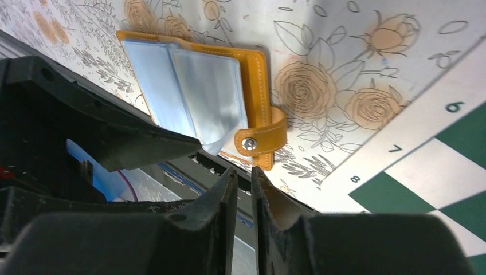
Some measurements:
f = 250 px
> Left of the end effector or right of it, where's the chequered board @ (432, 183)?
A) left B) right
B) right
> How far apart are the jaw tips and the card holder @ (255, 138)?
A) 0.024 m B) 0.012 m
A) 0.024 m
